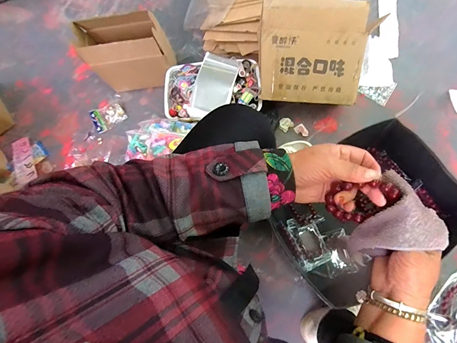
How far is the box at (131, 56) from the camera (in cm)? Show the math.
Endpoints: (76, 51), (173, 51)
Actual span: about 31.0 cm
Span in pixels = 173 - 76 = 97 px
Focal length: about 270 px
Depth = focal length * actual span / span in pixels = 270 * 31.0 / 97 = 86.3 cm
